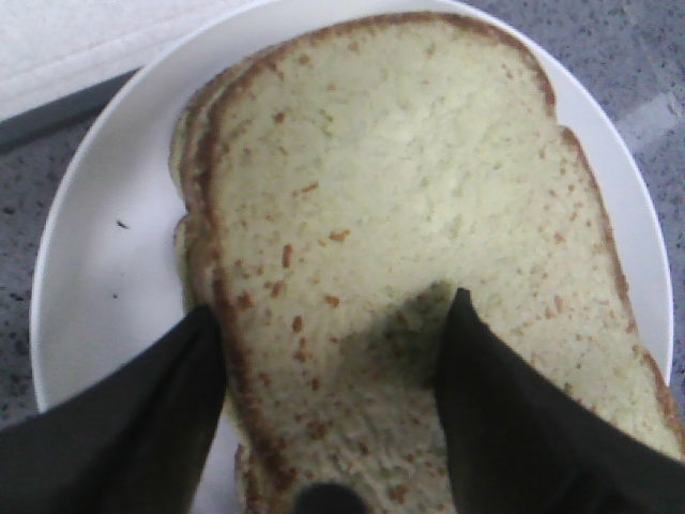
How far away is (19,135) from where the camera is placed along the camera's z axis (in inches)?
5.50

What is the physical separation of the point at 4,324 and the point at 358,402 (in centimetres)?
9.5

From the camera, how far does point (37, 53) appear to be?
5.50 inches

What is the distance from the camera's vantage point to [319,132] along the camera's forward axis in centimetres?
12.2

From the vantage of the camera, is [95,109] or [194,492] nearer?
[194,492]

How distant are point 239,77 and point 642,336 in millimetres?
149

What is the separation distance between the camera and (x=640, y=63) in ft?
0.669

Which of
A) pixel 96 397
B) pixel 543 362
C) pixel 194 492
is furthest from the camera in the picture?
pixel 543 362

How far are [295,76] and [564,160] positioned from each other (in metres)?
0.074

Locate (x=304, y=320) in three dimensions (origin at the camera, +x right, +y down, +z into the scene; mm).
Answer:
(-9, 20, 118)

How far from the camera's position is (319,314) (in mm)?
119

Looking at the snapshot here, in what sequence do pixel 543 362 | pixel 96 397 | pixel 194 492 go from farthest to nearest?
1. pixel 543 362
2. pixel 194 492
3. pixel 96 397

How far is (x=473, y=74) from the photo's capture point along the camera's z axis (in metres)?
0.134

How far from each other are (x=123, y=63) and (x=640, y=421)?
0.169 m

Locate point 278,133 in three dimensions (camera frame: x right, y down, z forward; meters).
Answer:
(-0.015, -0.023, 0.120)

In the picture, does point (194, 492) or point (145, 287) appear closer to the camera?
point (194, 492)

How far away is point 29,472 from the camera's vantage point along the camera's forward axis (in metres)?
0.062

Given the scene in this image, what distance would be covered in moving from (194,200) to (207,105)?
0.024m

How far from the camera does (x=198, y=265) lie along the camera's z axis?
0.117m

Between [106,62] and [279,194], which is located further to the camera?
[106,62]

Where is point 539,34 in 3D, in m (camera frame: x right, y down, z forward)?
(0.071, -0.072, 0.192)

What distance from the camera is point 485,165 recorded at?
0.133m

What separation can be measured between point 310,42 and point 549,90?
0.065 meters
